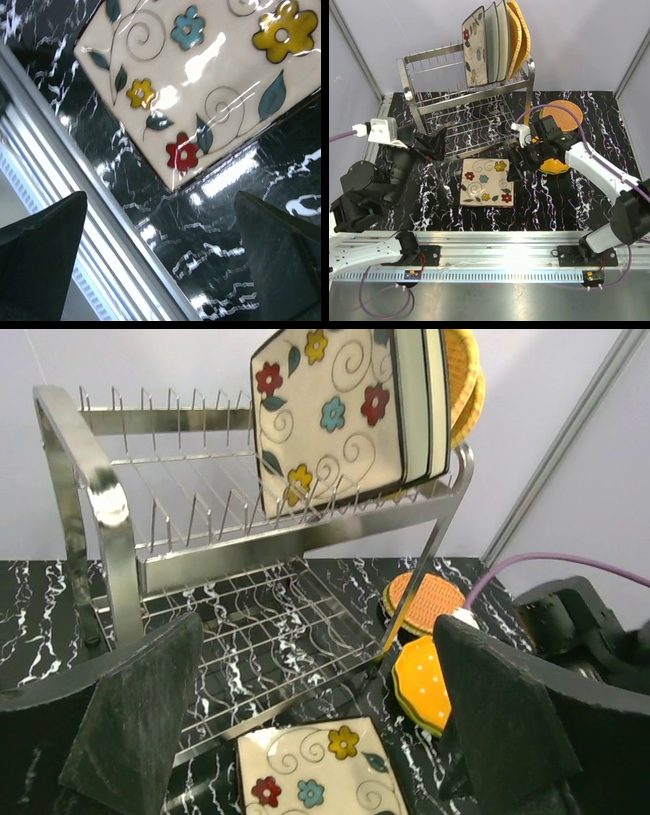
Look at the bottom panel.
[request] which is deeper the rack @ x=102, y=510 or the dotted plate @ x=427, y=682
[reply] the dotted plate
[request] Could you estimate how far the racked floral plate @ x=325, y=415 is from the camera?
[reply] about 0.41 m
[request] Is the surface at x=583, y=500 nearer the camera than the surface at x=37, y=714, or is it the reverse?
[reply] the surface at x=37, y=714
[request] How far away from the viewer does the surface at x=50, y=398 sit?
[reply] about 0.30 m
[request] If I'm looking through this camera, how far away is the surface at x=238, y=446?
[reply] about 0.66 m
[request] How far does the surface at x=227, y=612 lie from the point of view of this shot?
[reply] about 0.73 m
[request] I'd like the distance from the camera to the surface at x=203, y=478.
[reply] about 0.70 m
